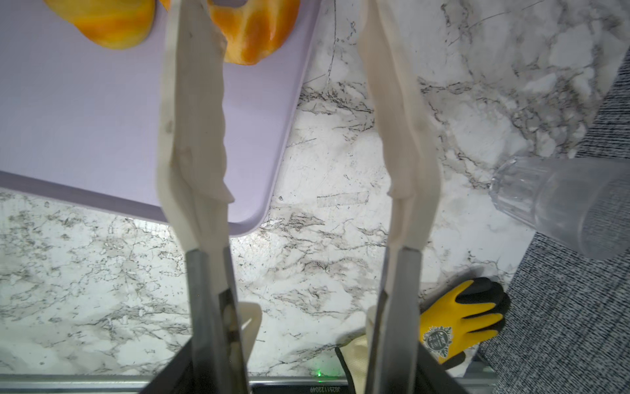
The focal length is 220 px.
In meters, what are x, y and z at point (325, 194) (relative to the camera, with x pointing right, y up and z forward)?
(0.021, -0.005, 0.233)

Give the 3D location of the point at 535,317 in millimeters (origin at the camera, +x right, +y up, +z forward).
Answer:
(357, -187, 342)

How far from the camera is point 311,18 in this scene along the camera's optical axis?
7.26 inches

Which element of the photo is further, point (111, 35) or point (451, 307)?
point (451, 307)

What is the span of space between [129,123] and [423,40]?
0.272 m

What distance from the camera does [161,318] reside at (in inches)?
9.55

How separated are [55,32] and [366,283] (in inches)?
14.03

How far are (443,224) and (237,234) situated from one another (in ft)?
0.794

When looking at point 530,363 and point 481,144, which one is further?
point 530,363

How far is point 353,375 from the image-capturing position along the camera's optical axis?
10.31 inches

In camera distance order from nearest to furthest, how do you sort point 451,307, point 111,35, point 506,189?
point 111,35, point 506,189, point 451,307

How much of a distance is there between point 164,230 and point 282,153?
0.137 metres

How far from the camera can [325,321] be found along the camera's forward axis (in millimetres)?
281

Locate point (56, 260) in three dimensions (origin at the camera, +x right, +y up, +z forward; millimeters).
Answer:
(-236, -64, 209)

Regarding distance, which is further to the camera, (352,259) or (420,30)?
(352,259)

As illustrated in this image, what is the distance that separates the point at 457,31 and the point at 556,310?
0.393m

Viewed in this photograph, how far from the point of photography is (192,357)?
6.6 centimetres

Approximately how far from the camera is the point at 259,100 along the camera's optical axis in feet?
0.639

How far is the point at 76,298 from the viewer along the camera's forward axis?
0.222 metres

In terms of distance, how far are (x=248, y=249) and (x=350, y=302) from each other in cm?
14.5

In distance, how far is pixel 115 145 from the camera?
0.614 feet

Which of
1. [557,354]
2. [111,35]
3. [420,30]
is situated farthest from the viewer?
[557,354]

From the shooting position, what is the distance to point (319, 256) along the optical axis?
253mm
